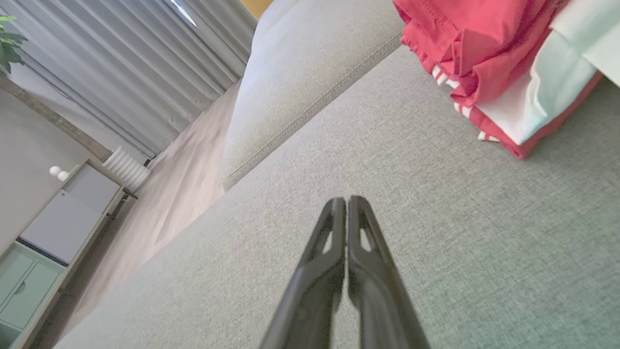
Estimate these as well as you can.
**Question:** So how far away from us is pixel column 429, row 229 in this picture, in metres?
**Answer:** 0.175 metres

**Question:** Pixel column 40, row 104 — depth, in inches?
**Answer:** 118.4 inches

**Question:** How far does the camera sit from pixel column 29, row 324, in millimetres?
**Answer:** 1880 millimetres

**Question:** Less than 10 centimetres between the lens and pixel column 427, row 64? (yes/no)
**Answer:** no

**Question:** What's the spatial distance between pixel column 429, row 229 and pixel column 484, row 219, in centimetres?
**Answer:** 2.8 centimetres

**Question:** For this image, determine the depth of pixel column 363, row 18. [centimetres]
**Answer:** 61.5 centimetres

